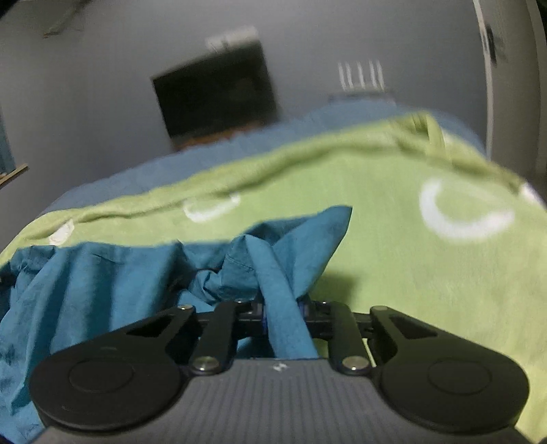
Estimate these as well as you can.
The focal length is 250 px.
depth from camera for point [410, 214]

24 centimeters

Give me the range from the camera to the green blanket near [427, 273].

19 centimeters

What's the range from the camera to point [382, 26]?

134 centimeters

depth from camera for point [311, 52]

158 centimeters

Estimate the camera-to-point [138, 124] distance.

200 centimeters

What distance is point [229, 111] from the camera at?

179 centimeters

